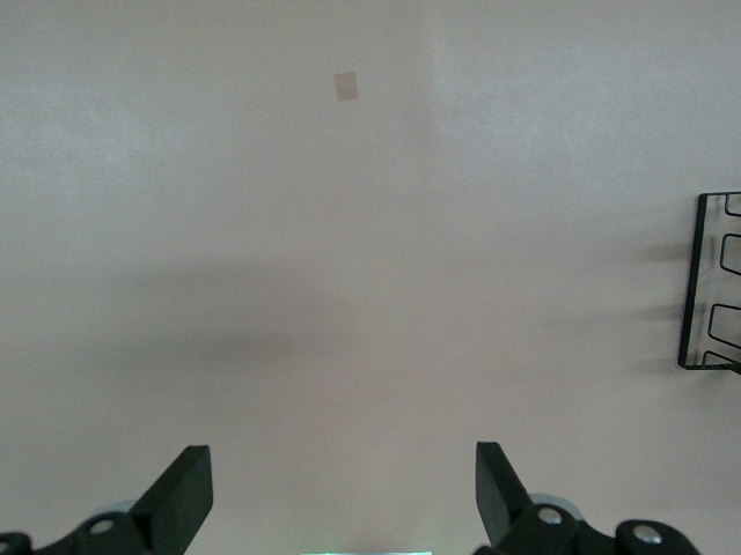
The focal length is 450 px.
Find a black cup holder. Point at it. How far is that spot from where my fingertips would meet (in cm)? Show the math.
Where the fingertips would meet: pixel (345, 451), depth ≈ 16.4 cm
Black cup holder: pixel (709, 283), depth ≈ 56.3 cm
Forward = object depth - fingertip depth = 56.3 - 16.4 = 39.9 cm
Right of the fingertips ≈ 43.5 cm
Down from the fingertips ≈ -6.1 cm
Distance = sqrt(forward^2 + right^2 + down^2) = sqrt(39.9^2 + 43.5^2 + (-6.1)^2) = 59.3 cm
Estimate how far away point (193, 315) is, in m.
0.57
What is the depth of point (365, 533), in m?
0.64
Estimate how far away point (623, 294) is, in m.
0.57
